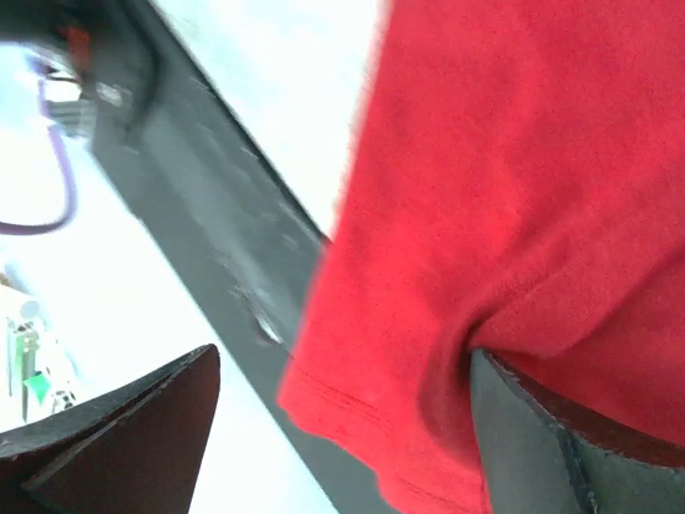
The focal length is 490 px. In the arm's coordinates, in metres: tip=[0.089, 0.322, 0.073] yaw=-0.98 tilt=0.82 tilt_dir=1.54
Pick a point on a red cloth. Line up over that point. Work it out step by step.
Red cloth: at (544, 212)
Going straight down, the gripper lands at: (429, 306)
Gap right in the image ~ 0.036 m
Gap up in the image ~ 0.042 m
Image right, in the arm's axes = (cos(yaw), sin(yaw)) = (cos(-0.98), sin(-0.98)) = (0.557, -0.830)
Image up, in the arm's axes = (-sin(yaw), cos(yaw)) = (0.830, 0.557)
Move = gap right * image right + gap up * image up = 0.036 * (0.557, -0.830) + 0.042 * (0.830, 0.557) = (0.055, -0.006) m
Goal = tip + move = (0.089, 0.322) + (0.055, -0.006) = (0.144, 0.316) m
Length of the move = sqrt(0.055**2 + (-0.006)**2) = 0.055 m
Lined up before moving (within 0.02 m)? 0.055 >= 0.02, so no
